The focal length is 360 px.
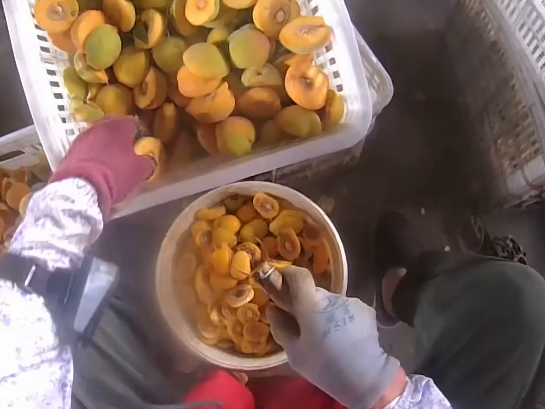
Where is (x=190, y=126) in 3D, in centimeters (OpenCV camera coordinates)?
(-10.4, -10.1, 45.1)

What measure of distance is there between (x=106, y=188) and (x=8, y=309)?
14.1cm

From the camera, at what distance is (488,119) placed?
26.01 inches

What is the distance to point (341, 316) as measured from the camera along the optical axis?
28.4 centimetres

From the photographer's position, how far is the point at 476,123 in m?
0.71

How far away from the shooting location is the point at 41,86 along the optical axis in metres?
0.34

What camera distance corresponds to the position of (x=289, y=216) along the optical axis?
1.728 ft

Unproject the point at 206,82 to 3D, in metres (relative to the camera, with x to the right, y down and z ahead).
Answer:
(-0.069, -0.136, 0.381)

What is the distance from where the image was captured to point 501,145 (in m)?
0.63

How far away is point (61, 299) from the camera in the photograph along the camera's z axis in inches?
9.03

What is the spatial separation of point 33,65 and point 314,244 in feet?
1.45

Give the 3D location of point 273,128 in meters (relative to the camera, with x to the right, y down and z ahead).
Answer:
(0.003, -0.086, 0.409)

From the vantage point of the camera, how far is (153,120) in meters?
0.46

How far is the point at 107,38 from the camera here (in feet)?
1.21
